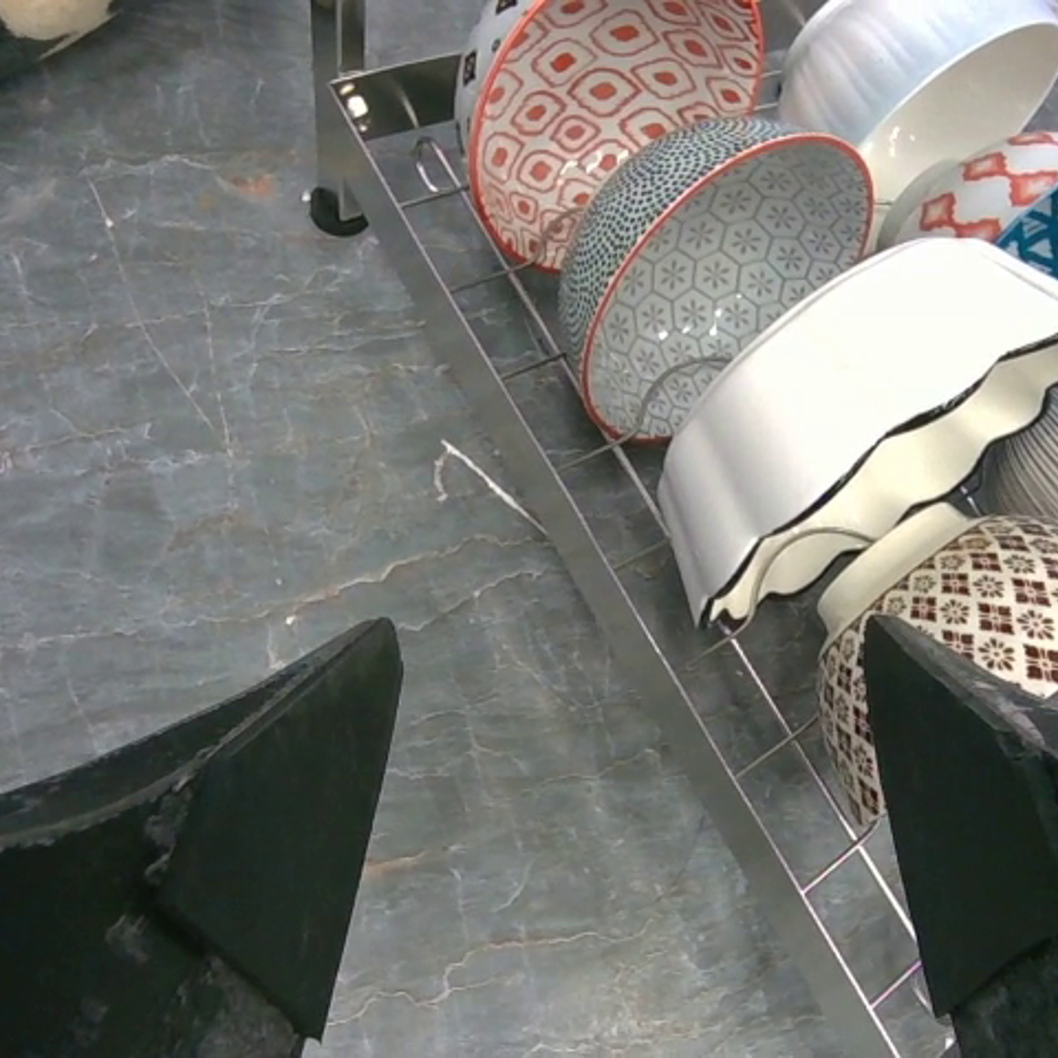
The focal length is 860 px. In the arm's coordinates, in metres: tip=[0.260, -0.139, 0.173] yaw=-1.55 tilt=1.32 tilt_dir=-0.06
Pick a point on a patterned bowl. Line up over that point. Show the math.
Patterned bowl: pixel (1032, 596)
Going straight down, the gripper lands at: (482, 774)
Error right in the picture ~ 0.112 m
Error up in the picture ~ 0.028 m
Picture right, in the arm's axes = (cos(yaw), sin(yaw)) = (cos(-1.55), sin(-1.55)) = (0.021, -1.000)
Picture up, in the arm's axes = (-sin(yaw), cos(yaw)) = (1.000, 0.021)
Move = error right * picture right + error up * picture up = 0.112 * (0.021, -1.000) + 0.028 * (1.000, 0.021) = (0.030, -0.111) m
Goal = tip + move = (0.260, -0.139) + (0.030, -0.111) = (0.290, -0.250) m
Length of the move = sqrt(0.030**2 + (-0.111)**2) = 0.115 m
Lined up to begin with (within 0.02 m)? 0.115 >= 0.02, so no
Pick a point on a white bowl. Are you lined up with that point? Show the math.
White bowl: pixel (920, 82)
Going straight down, the gripper lands at: (482, 774)
Error right in the picture ~ 0.106 m
Error up in the picture ~ 0.204 m
Picture right, in the arm's axes = (cos(yaw), sin(yaw)) = (cos(-1.55), sin(-1.55)) = (0.021, -1.000)
Picture up, in the arm's axes = (-sin(yaw), cos(yaw)) = (1.000, 0.021)
Move = error right * picture right + error up * picture up = 0.106 * (0.021, -1.000) + 0.204 * (1.000, 0.021) = (0.206, -0.102) m
Goal = tip + move = (0.260, -0.139) + (0.206, -0.102) = (0.466, -0.241) m
Length of the move = sqrt(0.206**2 + (-0.102)**2) = 0.230 m
Lined up (within 0.02 m)? 0.230 >= 0.02, so no
